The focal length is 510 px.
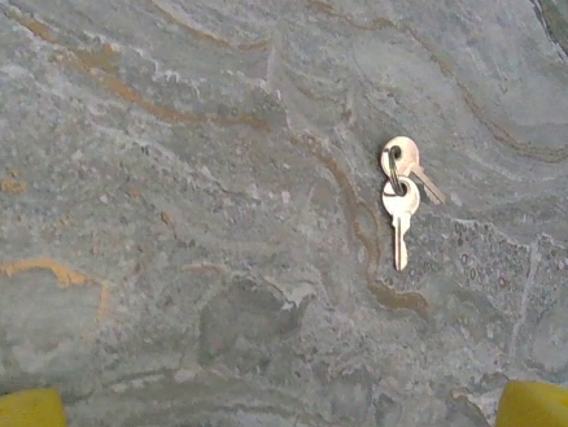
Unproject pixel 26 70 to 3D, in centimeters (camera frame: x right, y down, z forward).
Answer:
(-5.3, -2.9, 10.3)

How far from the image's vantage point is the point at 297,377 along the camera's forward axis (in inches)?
5.37

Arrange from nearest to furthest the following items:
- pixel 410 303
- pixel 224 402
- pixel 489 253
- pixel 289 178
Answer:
pixel 224 402, pixel 289 178, pixel 410 303, pixel 489 253

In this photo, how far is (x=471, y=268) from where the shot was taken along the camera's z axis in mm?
193

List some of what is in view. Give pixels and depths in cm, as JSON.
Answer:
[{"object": "key", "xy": [400, 218], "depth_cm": 16.6}]

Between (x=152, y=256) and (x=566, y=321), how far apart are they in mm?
205

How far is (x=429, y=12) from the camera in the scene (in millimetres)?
196

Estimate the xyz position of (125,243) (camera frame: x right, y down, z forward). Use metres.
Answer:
(-0.035, 0.007, 0.112)

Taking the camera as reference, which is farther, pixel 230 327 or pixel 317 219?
pixel 317 219

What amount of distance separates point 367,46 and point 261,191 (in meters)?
0.070

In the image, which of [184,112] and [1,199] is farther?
[184,112]

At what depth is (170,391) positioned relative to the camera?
11.4 cm

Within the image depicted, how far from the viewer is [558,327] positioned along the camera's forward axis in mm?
229

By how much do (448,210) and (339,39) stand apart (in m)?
0.074

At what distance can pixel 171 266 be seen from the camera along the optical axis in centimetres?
11.8

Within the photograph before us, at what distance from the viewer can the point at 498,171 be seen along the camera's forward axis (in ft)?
0.700

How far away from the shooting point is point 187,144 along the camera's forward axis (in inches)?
4.90

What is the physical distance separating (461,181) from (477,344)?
0.062 m
